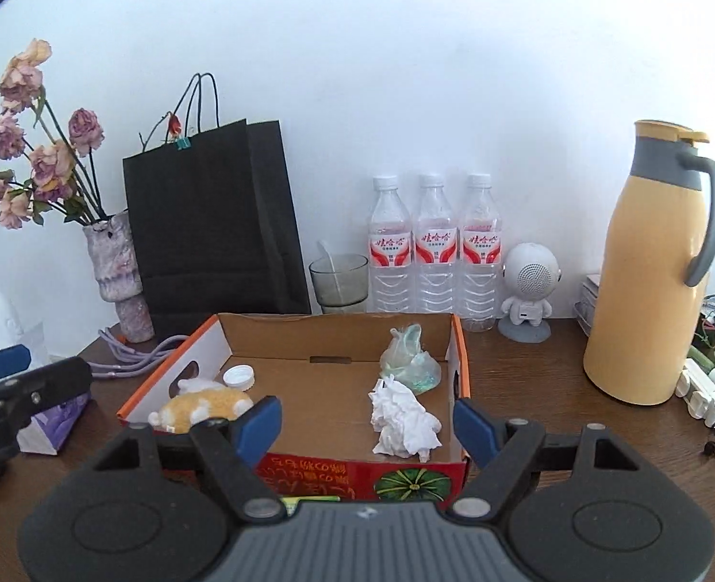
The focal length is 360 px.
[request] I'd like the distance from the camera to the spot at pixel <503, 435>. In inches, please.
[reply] 3.7 in
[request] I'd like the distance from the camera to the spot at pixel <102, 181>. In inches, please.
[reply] 22.5 in
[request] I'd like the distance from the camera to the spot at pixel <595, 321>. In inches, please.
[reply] 14.4 in
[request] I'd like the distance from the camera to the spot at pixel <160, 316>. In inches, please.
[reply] 20.9 in
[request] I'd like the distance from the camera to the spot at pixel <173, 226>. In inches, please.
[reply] 18.4 in
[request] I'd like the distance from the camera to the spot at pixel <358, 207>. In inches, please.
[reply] 20.4 in
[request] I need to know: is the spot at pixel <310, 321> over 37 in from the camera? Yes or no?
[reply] no
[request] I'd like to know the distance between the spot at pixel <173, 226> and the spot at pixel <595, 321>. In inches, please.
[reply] 22.9 in
